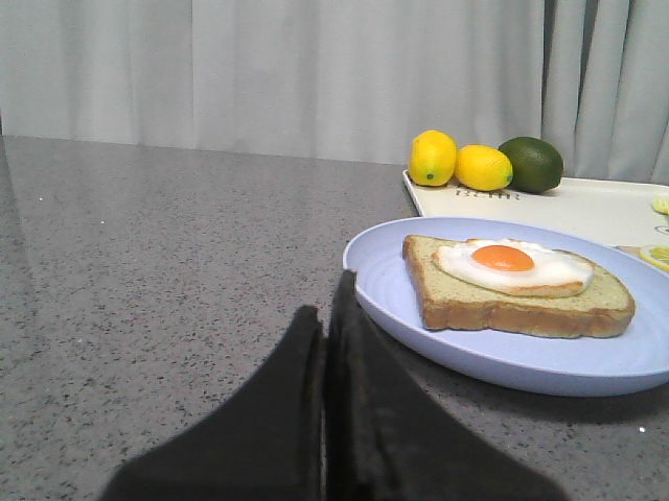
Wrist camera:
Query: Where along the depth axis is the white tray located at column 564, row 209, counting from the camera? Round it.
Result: 0.60 metres
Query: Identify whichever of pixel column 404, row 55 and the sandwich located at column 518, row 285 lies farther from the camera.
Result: Pixel column 404, row 55
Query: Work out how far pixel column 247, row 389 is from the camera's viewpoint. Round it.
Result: 0.08 metres
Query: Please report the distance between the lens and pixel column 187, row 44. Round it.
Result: 0.71 metres
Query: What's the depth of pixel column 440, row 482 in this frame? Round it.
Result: 0.06 metres
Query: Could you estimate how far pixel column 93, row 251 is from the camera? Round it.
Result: 0.40 metres
